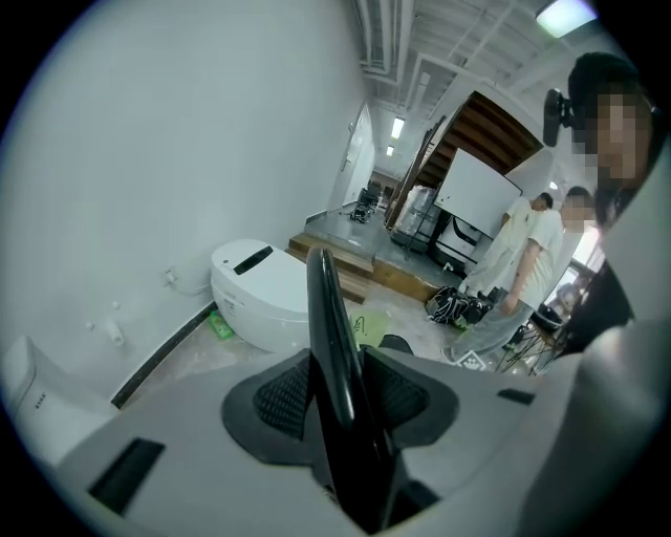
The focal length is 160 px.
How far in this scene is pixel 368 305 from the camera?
1.600 m

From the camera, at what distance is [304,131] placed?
1.102 meters

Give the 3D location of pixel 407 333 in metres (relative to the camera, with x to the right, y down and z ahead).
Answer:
(0.684, 0.619, 1.433)

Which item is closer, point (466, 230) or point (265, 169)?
point (265, 169)

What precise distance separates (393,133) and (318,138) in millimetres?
3273

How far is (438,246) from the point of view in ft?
8.549

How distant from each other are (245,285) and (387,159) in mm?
6962

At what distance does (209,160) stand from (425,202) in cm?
285.4

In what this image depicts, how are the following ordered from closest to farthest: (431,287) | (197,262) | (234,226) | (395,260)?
(197,262), (234,226), (431,287), (395,260)

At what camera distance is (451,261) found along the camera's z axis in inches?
94.04

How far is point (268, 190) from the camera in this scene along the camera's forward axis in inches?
42.98

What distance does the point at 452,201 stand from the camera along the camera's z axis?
1.837m

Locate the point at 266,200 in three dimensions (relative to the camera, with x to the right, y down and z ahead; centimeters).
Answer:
(-56.0, -54.9, 112.6)

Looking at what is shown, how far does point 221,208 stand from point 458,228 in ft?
10.324

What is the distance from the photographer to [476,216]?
5.990 feet

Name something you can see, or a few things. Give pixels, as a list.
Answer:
- backrest (329, 345)

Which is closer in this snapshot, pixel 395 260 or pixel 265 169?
pixel 265 169

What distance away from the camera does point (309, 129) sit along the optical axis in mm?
1156
